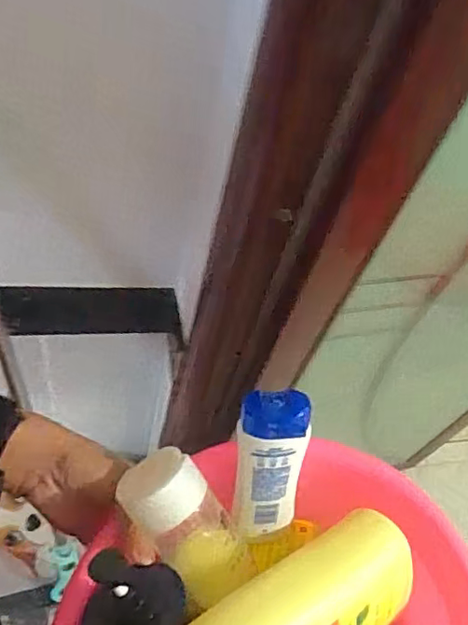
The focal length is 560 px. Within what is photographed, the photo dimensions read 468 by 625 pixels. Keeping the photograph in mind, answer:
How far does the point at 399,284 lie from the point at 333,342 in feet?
0.434

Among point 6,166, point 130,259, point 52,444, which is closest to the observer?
point 52,444

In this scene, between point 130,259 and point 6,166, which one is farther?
point 130,259

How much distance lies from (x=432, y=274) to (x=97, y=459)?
0.419m

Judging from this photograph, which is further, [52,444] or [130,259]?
[130,259]

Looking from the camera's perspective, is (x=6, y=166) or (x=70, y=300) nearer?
(x=6, y=166)

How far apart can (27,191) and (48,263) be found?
127 mm

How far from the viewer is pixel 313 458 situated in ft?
1.668

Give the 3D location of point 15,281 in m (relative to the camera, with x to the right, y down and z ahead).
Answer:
(-0.280, -0.041, 0.800)

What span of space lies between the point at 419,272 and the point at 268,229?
0.650ft

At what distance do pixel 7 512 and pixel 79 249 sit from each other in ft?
2.169

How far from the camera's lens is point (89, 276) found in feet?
2.652

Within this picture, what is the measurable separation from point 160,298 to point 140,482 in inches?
17.67

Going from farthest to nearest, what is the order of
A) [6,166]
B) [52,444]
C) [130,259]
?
[130,259], [6,166], [52,444]

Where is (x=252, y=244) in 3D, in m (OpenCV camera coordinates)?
(0.029, -0.088, 0.738)

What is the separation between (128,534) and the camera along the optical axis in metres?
0.425

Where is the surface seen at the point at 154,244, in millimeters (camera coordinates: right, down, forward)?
(-98, -89, 767)

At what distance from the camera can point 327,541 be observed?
0.441 meters

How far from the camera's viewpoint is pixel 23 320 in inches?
33.91

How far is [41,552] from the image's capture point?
114.5 centimetres

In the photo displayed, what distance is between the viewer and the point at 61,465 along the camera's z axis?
0.457m

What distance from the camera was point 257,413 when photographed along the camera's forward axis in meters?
0.440

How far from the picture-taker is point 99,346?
944 mm
